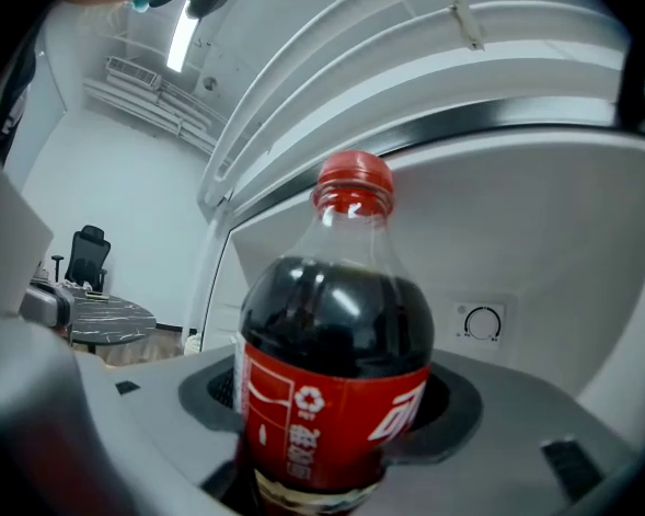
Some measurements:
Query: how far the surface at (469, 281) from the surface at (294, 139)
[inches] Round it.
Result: 47 in.
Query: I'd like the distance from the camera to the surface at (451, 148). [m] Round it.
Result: 0.04 m.
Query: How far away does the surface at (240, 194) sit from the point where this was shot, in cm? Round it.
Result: 179 cm.
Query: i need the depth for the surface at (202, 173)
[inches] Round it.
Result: 81 in.
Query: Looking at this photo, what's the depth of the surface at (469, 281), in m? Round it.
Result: 0.13 m.
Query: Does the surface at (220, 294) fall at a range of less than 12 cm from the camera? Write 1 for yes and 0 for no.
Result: 0
